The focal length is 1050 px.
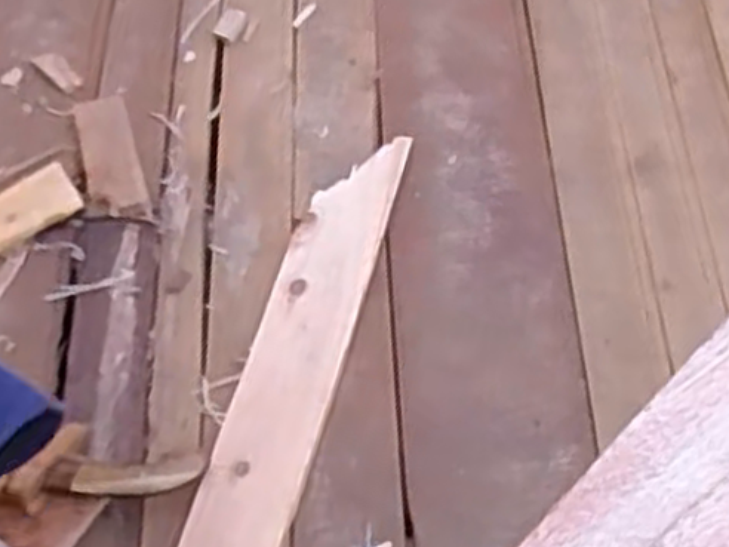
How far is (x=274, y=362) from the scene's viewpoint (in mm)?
1159

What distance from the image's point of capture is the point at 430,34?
1.362 metres

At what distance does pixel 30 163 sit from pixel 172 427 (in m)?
0.395

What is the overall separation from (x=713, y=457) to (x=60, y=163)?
3.856 ft

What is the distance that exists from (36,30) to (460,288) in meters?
0.729

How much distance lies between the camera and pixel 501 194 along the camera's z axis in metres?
1.236

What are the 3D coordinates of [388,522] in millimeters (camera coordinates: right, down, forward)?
(28, 244, 1070)

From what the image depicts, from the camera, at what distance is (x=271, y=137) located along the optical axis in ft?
4.439

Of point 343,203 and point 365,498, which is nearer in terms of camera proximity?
point 365,498

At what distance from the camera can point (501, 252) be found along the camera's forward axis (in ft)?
3.971

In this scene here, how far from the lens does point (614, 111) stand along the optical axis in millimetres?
1255

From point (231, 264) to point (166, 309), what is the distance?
8.5 centimetres

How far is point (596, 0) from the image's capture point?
1353mm

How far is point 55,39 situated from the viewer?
5.038ft

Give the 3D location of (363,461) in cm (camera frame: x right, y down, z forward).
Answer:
(0.4, 18.9, 109.7)

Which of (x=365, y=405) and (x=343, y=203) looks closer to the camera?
(x=365, y=405)

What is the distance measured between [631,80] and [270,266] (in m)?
0.495

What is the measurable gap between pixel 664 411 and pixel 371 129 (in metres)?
1.090

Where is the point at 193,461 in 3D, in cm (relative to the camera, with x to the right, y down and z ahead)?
(-15.7, 18.0, 109.0)

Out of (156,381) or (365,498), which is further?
(156,381)

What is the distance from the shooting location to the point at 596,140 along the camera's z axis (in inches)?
48.11
